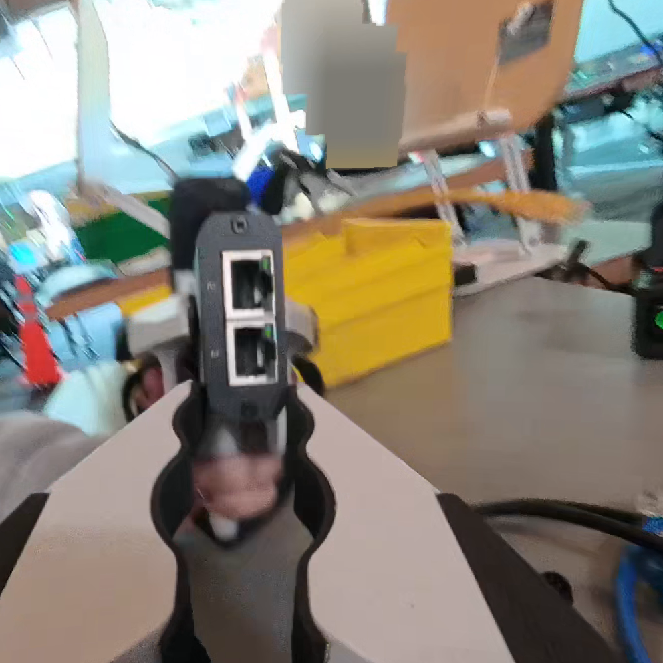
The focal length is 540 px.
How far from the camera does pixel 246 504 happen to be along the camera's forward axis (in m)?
0.242

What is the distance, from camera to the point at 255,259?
13.7 cm

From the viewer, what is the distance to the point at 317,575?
0.244ft

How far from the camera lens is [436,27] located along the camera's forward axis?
0.723 metres

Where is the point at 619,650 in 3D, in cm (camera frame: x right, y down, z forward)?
(9.9, 11.4, 18.9)

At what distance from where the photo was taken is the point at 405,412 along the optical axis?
404mm

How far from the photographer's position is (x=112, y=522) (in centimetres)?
8.0

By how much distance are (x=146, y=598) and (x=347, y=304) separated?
402 mm

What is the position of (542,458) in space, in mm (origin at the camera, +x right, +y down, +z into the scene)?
(112, 74, 311)

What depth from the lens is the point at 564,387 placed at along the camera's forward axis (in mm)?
386

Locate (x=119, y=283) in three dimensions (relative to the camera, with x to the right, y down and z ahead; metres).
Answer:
(-0.309, -0.064, 0.758)

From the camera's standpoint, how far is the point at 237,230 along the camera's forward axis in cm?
13.6

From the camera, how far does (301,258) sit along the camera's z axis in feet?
2.126
